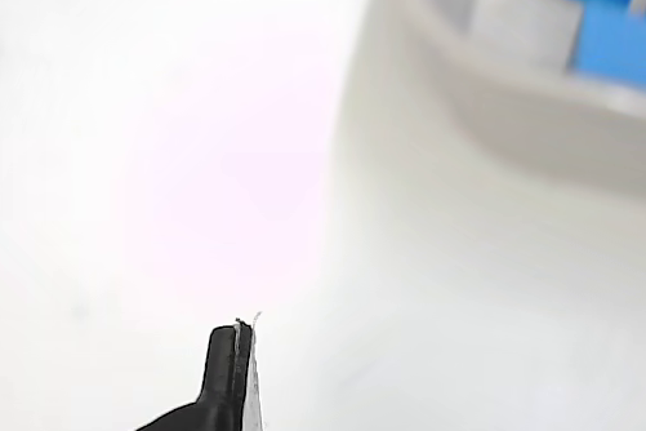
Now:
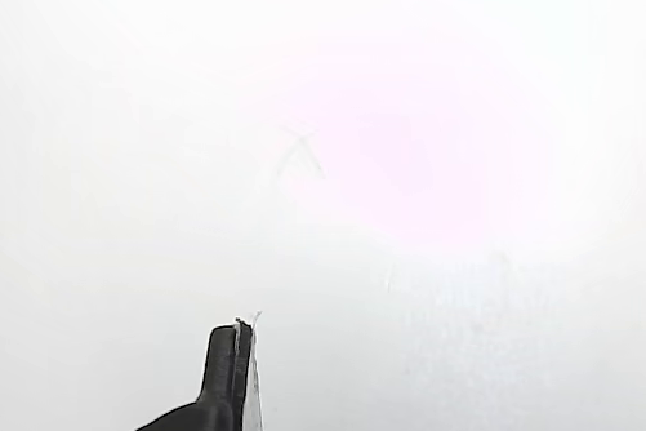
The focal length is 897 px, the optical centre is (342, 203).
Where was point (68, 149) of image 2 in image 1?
out of view
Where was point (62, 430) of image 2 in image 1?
out of view
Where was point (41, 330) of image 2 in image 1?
out of view
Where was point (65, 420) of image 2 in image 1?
out of view
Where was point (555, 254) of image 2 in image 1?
out of view
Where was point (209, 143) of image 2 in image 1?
out of view
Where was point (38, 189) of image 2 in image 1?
out of view
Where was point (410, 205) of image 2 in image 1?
out of view
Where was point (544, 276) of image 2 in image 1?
out of view
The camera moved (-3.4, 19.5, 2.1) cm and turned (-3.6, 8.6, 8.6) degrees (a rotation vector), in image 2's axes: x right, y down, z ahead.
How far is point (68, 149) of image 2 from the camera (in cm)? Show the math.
Match in image 1: out of view, so can't triangulate
Estimated depth ≈ 21.3 cm
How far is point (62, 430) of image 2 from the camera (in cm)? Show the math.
Match in image 1: out of view, so can't triangulate
Estimated depth ≈ 18.7 cm
